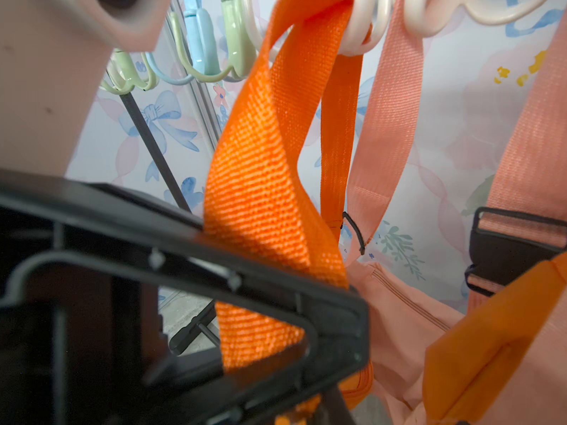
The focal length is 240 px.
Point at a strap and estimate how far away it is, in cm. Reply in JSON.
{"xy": [386, 137], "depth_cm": 15.3}
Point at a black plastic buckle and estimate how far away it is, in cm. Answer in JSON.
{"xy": [505, 255], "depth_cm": 14.7}
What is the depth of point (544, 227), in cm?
13.2
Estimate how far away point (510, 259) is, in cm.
14.6
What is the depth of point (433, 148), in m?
0.356
